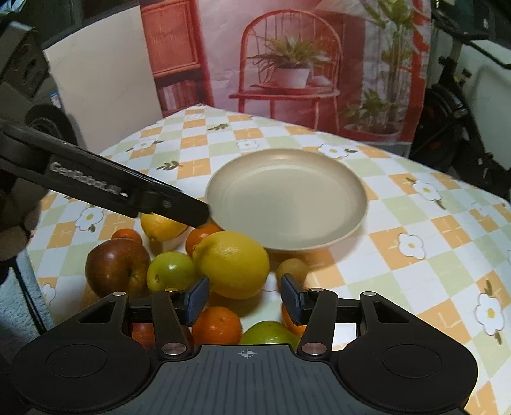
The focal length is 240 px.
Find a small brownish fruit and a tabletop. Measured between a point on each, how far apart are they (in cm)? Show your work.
Small brownish fruit: at (291, 267), depth ≈ 20.3 cm
Tabletop: at (399, 278), depth ≈ 20.2 cm
Offset across the image ≈ 11.9 cm
Depth offset = 20.3 - 20.2 = 0.1 cm
Distance = sqrt(offset across the image^2 + depth offset^2) = sqrt(11.9^2 + 0.1^2) = 11.9 cm
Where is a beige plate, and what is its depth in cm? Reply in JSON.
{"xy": [287, 198], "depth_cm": 29.8}
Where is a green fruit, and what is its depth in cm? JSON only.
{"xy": [270, 333], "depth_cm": 14.5}
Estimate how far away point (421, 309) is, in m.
0.172
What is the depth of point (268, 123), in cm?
50.5
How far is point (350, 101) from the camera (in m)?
0.875
